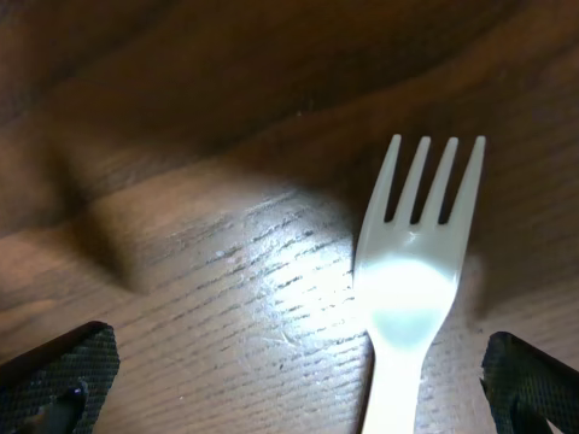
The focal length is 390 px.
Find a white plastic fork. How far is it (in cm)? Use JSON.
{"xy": [409, 259], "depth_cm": 9.3}
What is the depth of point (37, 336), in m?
0.12
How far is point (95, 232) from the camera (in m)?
0.10
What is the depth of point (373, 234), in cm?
9.5
